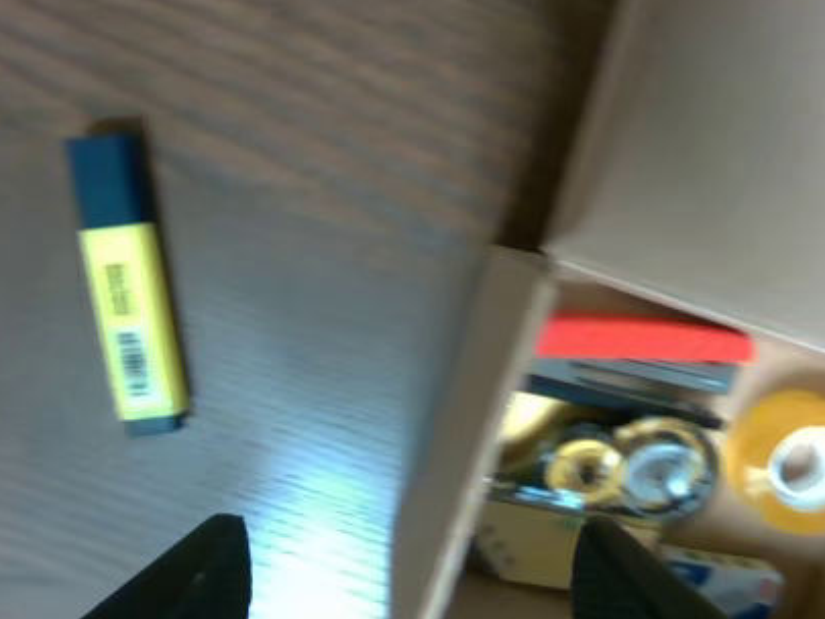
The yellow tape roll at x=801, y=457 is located 23.8cm from the end effector's fingertips.
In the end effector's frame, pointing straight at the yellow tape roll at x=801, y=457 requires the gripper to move down.
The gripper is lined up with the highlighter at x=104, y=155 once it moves 10.8cm left and 2.1cm up.
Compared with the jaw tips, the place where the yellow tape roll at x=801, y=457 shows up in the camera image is higher.
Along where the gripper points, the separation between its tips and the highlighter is 16.8cm.
